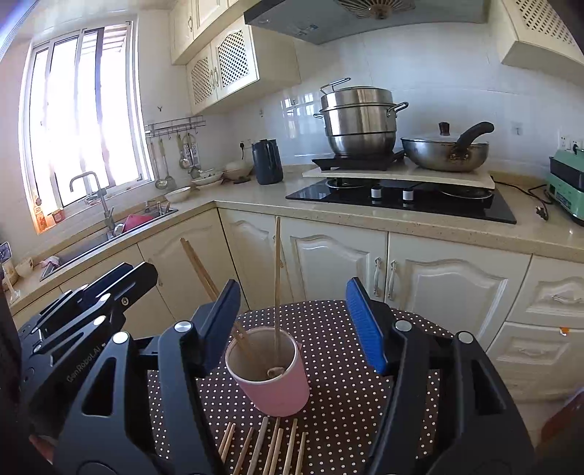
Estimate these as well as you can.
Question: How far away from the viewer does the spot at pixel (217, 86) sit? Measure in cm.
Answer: Roughly 112 cm.

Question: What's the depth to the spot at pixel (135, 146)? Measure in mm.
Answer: Roughly 1201 mm.

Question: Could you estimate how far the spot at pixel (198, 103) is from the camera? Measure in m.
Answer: Roughly 1.30 m.

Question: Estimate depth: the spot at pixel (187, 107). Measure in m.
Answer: Roughly 1.34 m.

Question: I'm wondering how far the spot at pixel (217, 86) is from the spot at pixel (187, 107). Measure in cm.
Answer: Roughly 38 cm.

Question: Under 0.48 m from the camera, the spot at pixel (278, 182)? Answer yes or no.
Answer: No.

